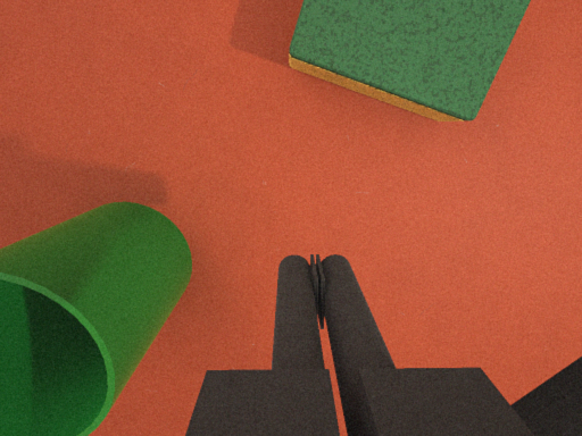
[request] Could you estimate how far the sponge at 408,50 is from the camera? Answer in centimetres. Round it. Write numbers in words.
[reply] Sixteen centimetres.
[request] What depth does the camera see the mug at 108,293 at? Answer in centimetres. Round it. Write numbers in words.
[reply] Fourteen centimetres.
[request] how far away is the surface at 563,257 from the camera in this shot
Answer in centimetres. Round it. Write numbers in words.
[reply] Twenty-four centimetres.
[request] how far away is the mug at 108,293 from the surface at 563,257
Answer in centimetres. Round it. Write numbers in words.
[reply] Thirty centimetres.
[request] Does the surface at 111,51 or the surface at 172,428 sit farther from the camera?
[reply] The surface at 172,428.
[request] 33 centimetres — is the surface at 406,111 closer than that to the camera? (yes/no)
[reply] Yes.
[request] Less than 28 centimetres between the lens and the surface at 60,59? (yes/no)
[reply] Yes.
